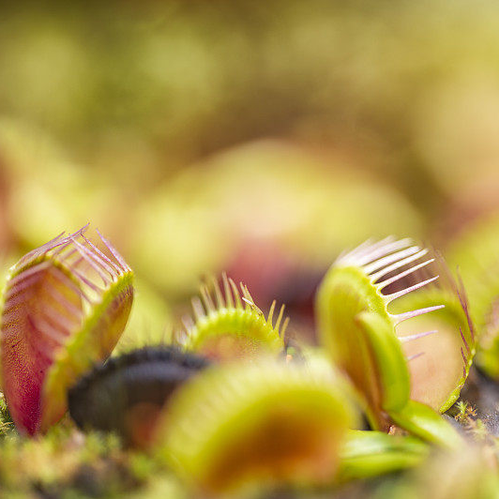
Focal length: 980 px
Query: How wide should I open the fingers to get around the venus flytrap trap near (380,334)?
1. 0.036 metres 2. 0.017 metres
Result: 2
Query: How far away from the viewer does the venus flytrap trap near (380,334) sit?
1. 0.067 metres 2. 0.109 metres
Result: 2
